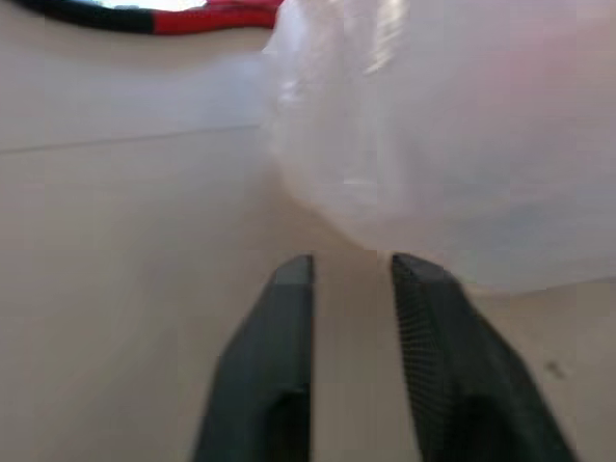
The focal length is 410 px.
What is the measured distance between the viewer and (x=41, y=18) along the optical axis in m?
0.282

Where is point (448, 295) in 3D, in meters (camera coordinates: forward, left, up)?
(0.072, -0.025, -0.011)

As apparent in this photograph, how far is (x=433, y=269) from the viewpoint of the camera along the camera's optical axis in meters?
0.082

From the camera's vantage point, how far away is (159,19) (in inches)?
11.83

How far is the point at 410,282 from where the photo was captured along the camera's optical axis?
0.078 m

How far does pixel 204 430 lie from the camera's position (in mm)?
56

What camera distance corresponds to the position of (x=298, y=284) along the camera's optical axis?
3.08 inches

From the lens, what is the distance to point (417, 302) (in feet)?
0.241

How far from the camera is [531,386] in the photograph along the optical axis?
2.39 inches

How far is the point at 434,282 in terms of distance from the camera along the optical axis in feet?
0.245
